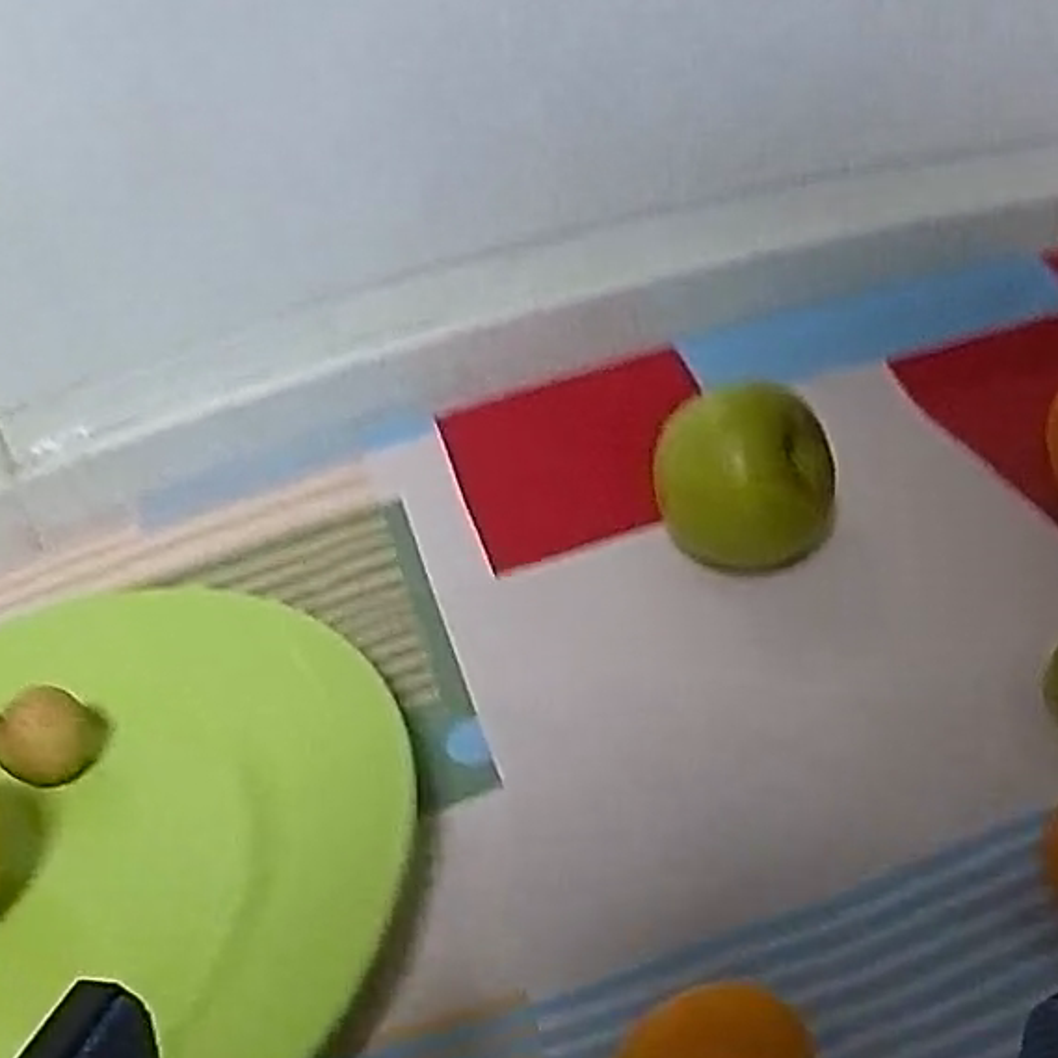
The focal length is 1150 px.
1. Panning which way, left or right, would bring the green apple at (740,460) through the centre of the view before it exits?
right
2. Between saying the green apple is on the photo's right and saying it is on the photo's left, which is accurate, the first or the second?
the first
